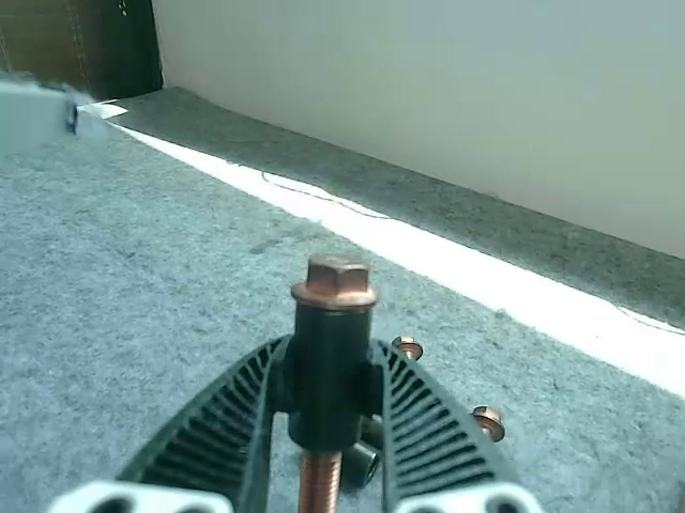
**Question:** nearer the camera? point (75, 146) or point (590, 322)
**Answer:** It looks like point (590, 322) is nearer.

**Question:** Need to know the nearer one: point (131, 203) or point (174, 446).
**Answer:** I'd say point (174, 446).

**Question:** Identify whichever of point (636, 127) and point (652, 477) lies farther from the camera.
**Answer:** Point (636, 127).

**Question:** Need depth of point (617, 254) from the camera.
**Answer:** Depth: 16.3 inches.

**Question:** Determine the distance from point (617, 254) to point (174, 446).
**Answer:** Somewhere around 16.5 inches.

